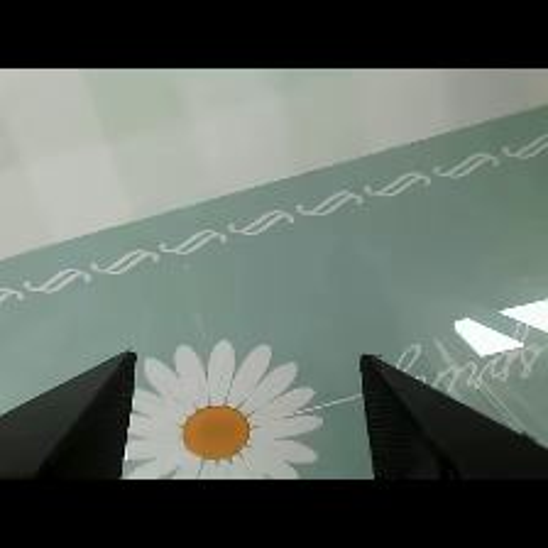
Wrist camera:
Question: Say the depth of the spot at pixel (417, 287). Give it in cm. Roughly is fine.
Answer: Approx. 31cm

Question: Measured from the camera, is the spot at pixel (524, 324) farther than the spot at pixel (522, 106)? (Y/N)
Answer: Y

Question: is the spot at pixel (456, 326) further away than 20cm from cam
(Y/N)
Answer: Y

Question: camera to the spot at pixel (417, 236) distance pls
Give it in cm. Roughly is fine.
Answer: Approx. 30cm

Question: What's the camera's distance to the spot at pixel (55, 143)? Give it in cm. Roughly is fine.
Answer: Approx. 26cm

Question: What is the depth value of the spot at pixel (196, 248)? Give it in cm. Roughly is fine.
Answer: Approx. 29cm

